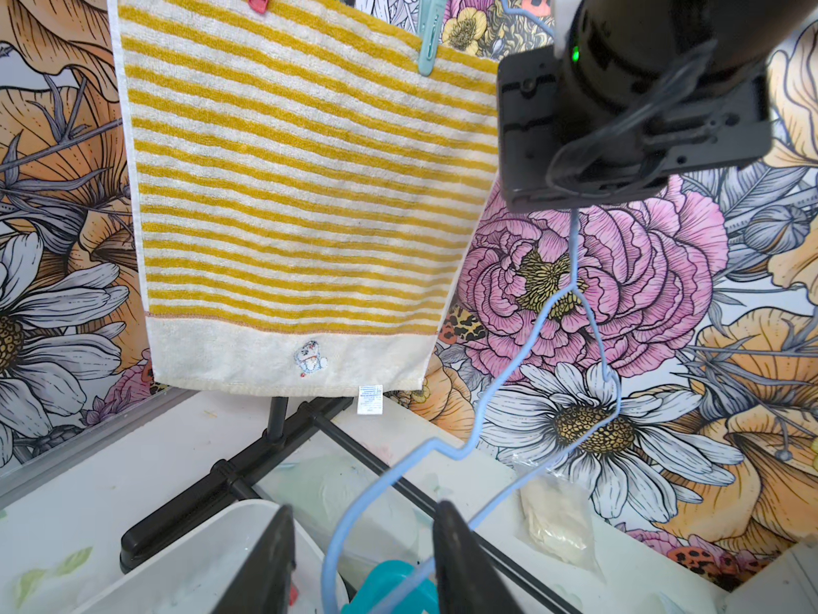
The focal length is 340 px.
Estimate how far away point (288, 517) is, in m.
0.086
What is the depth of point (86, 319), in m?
0.428
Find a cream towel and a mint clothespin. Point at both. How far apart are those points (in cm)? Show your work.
Cream towel: at (313, 162), depth ≈ 29.3 cm
Mint clothespin: at (429, 26), depth ≈ 26.9 cm
Offset across the image ≈ 13.0 cm
Depth offset = 29.3 - 26.9 = 2.4 cm
Distance = √(offset across the image² + depth offset²) = √(13.0² + 2.4²) = 13.2 cm
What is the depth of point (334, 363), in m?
0.420
